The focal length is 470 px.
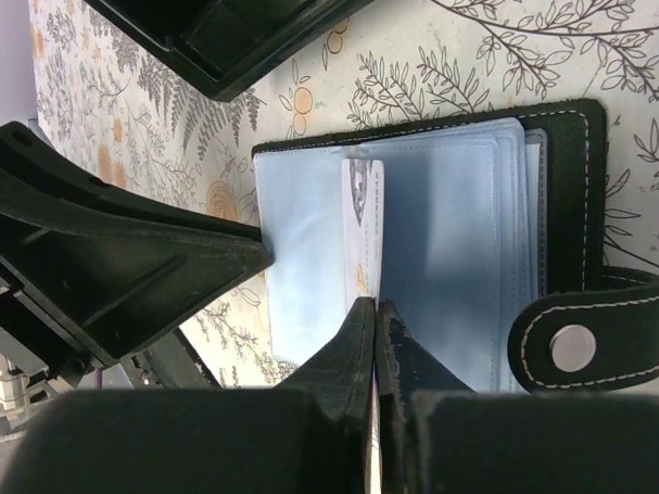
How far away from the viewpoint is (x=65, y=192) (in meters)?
0.21

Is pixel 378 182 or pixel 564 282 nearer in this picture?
pixel 564 282

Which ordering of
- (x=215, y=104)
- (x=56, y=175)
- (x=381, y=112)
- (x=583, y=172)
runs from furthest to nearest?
(x=215, y=104) → (x=56, y=175) → (x=381, y=112) → (x=583, y=172)

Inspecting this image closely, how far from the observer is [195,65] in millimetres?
177

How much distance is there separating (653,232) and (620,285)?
14 millimetres

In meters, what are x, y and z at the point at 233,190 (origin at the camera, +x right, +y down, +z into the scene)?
(-0.050, -0.030, 0.257)

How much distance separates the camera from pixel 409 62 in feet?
0.50

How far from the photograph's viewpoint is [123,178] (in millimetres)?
398

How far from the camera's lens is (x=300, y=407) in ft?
0.11

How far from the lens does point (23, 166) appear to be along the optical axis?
0.667ft

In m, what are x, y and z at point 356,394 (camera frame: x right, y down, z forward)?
(0.005, 0.023, 0.074)

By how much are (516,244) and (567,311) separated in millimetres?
40

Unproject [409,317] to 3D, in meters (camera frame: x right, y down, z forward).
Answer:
(0.027, 0.023, 0.154)

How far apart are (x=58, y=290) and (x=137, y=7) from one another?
0.11m

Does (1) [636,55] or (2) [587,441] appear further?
(1) [636,55]

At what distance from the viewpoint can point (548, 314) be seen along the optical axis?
0.08 meters

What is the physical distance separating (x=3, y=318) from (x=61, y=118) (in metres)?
0.41

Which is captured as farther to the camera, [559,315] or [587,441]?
[559,315]

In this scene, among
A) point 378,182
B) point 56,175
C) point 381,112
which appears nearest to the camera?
point 378,182

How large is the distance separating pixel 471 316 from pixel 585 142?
5.8cm

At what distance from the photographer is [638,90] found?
10.1 cm

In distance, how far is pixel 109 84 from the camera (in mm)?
388

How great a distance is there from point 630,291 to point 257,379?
22.0 centimetres
